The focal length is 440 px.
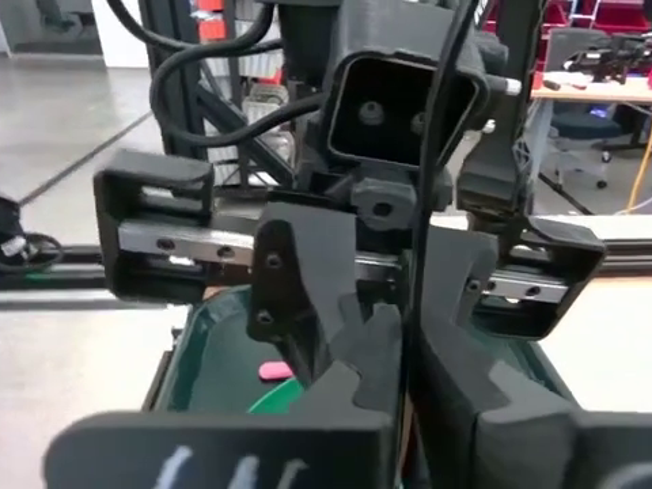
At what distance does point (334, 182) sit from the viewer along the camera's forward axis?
0.16 m

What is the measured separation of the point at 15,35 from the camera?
5154 mm

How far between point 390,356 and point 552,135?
3.05 metres

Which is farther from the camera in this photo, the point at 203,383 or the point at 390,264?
the point at 203,383

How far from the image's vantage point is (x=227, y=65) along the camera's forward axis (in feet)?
7.16

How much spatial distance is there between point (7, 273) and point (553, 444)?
25.31 inches

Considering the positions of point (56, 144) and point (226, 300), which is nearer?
point (226, 300)

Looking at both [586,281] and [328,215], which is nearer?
[328,215]

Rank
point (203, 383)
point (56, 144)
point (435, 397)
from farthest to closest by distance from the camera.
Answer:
1. point (56, 144)
2. point (203, 383)
3. point (435, 397)

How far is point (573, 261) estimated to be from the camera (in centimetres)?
16.5

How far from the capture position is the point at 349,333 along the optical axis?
0.12 m

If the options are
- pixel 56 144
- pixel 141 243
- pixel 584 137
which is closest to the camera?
pixel 141 243

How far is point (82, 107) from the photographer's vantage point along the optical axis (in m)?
4.51

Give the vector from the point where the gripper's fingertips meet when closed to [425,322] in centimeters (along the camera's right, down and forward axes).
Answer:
(0.3, -0.3, -1.8)

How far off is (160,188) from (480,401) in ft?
0.42

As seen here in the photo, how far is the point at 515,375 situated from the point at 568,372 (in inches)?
16.24

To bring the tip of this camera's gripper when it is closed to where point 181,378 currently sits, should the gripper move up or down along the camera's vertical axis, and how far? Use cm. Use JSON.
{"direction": "down", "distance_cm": 10.0}

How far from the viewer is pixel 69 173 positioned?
323.3cm

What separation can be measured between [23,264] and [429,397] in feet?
2.01

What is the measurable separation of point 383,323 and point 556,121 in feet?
9.96

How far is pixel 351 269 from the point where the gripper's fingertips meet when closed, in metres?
0.03

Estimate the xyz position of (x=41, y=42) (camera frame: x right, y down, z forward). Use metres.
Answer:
(-3.268, -2.326, 5.256)

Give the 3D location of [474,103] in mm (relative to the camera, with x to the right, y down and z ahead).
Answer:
(50, -47, 143)

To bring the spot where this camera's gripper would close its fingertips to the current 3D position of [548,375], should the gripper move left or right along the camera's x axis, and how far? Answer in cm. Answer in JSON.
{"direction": "right", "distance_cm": 17.8}

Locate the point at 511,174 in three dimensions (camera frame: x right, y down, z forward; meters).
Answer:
(0.205, -0.077, 0.470)

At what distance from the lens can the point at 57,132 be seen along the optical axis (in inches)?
153.18

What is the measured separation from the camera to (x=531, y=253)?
0.552ft
